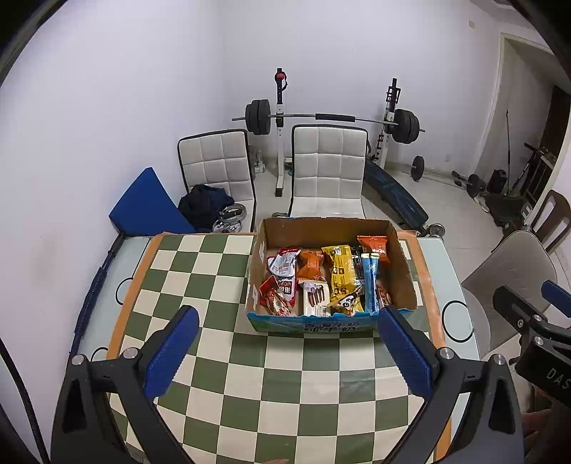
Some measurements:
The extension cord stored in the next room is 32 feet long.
- Which is nearer in depth, the barbell rack @ x=332, y=117 or the yellow packet @ x=342, y=271?
- the yellow packet
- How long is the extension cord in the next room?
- The extension cord is 32 feet long.
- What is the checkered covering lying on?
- It is lying on the table.
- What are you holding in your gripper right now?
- Nothing.
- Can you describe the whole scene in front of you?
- A table with a green-and-cream checkered covering holds an open cardboard box of colourful snack packets. Black robotic arms or grippers with blue parts reach in from the lower edge and the right side. Behind the table are white padded chairs, a barbell on a rack and other gym equipment against white walls.
- The green-and-cream checkered cloth @ x=250, y=374 is how far from the camera? A rough figure will do. Say it as you would aloud.
- forty centimetres
- Guess how far the open cardboard box @ x=321, y=228 is from the lens. A rough figure will do. Say it as you would aloud.
- fifty-six centimetres
